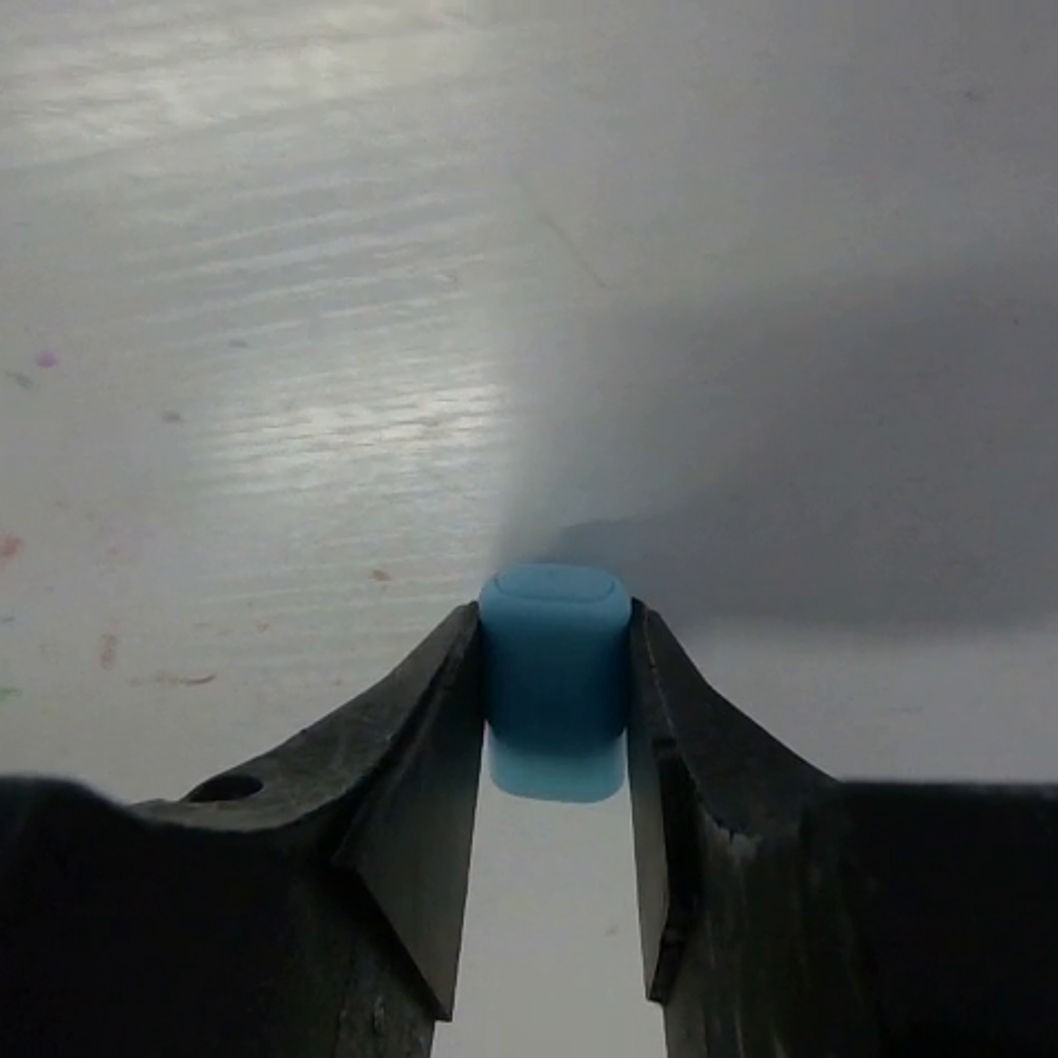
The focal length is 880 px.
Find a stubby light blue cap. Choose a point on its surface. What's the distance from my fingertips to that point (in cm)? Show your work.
Where the fingertips would meet: at (556, 630), depth ≈ 14.9 cm
Stubby light blue cap: at (555, 659), depth ≈ 13.4 cm
Ahead = object depth - fingertip depth = 13.4 - 14.9 = -1.5 cm
Right of the fingertips ≈ 0.0 cm
Down from the fingertips ≈ 0.3 cm
Straight-line distance = sqrt(ahead^2 + right^2 + down^2) = sqrt((-1.5)^2 + 0.0^2 + 0.3^2) = 1.5 cm
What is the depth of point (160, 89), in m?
0.126
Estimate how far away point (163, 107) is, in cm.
12.7
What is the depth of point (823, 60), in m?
0.116
